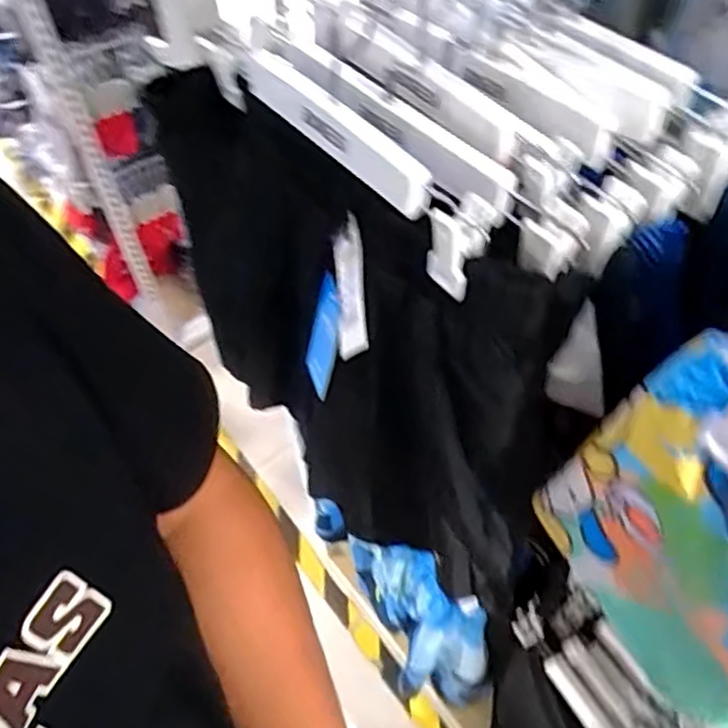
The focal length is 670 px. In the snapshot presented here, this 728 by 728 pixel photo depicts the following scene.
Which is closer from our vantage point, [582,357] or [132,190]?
[582,357]

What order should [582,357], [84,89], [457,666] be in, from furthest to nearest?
1. [84,89]
2. [457,666]
3. [582,357]

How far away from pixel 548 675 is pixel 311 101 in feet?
2.278

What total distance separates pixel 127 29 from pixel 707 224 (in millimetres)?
1357

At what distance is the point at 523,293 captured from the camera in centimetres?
34.7

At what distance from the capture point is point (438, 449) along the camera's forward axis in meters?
0.464

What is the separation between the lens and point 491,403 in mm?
408

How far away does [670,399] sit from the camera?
0.297 metres

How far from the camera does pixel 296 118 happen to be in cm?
41.6

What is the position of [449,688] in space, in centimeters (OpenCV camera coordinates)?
(14.1, 53.9, 110.9)

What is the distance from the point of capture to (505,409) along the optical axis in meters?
0.401

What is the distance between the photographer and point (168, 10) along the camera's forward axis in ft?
4.426

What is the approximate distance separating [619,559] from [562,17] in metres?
0.363

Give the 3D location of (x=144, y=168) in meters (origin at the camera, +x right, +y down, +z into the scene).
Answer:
(-0.553, -0.494, 1.684)

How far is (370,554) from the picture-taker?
4.036 feet

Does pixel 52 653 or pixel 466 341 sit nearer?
pixel 52 653

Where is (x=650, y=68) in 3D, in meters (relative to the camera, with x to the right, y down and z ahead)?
(0.187, -0.193, 0.437)

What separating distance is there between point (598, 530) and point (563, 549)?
0.136 ft

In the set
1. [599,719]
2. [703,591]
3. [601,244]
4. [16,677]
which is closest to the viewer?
[16,677]

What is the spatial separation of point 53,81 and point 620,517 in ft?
4.658

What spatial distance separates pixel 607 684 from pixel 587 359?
506 millimetres

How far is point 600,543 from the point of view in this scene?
40.6cm

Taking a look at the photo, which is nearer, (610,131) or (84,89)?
(610,131)
